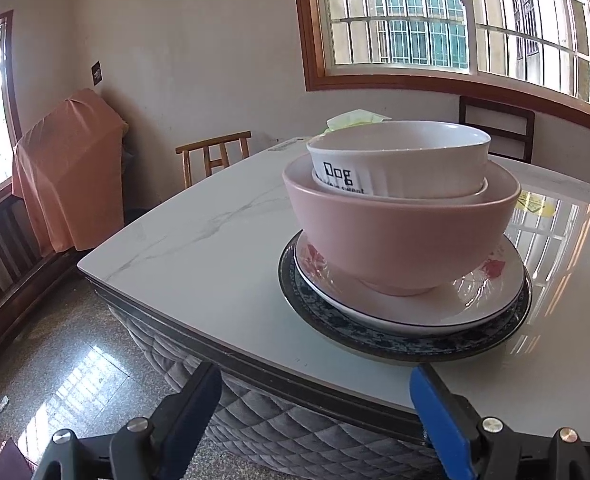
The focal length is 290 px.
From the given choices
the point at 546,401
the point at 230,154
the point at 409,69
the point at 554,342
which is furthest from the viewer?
the point at 230,154

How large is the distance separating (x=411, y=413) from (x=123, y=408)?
1177 millimetres

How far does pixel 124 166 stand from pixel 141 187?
0.277 metres

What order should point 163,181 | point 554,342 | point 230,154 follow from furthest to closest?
point 163,181, point 230,154, point 554,342

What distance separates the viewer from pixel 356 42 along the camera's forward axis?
48.50 inches

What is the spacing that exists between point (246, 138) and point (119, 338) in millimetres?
1209

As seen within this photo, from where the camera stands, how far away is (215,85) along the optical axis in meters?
1.457

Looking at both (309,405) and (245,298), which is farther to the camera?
(245,298)

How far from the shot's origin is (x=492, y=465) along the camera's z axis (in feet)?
0.138

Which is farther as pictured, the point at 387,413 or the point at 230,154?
the point at 230,154

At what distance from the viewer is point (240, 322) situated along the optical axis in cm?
21.5

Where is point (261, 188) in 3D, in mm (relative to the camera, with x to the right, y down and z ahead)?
(-55, -86, 475)

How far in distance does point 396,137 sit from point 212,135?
5.360ft

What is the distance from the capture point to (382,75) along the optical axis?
108.6 cm

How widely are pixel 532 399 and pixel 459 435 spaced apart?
0.397 feet

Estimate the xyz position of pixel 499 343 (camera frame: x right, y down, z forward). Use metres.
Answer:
(0.112, 0.053, 0.124)

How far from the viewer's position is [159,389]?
93.5 cm

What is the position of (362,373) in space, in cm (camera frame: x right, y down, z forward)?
(4.1, 8.0, 16.0)

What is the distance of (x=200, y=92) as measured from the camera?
1514mm

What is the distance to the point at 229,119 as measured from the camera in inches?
60.23

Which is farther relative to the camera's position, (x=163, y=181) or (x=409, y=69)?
(x=163, y=181)

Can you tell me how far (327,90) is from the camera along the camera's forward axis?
4.050ft

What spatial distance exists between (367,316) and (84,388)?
4.651ft
